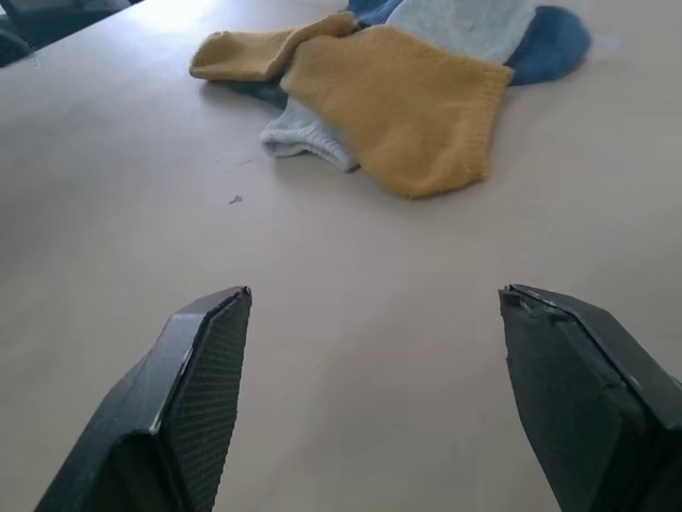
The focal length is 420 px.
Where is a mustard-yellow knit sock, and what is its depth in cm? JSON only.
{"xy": [240, 56], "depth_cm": 34.1}
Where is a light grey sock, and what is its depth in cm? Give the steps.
Pixel: (482, 29)
Edges: (406, 31), (524, 31)
Size in pixels = 524 - 406 = 118 px
Physical size ≈ 6.9 cm
Distance = focal length · physical size / size in pixels = 420 · 6.9 / 118 = 24.6 cm
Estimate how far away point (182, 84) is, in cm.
38.5
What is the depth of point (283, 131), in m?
0.25
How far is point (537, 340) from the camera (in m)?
0.08
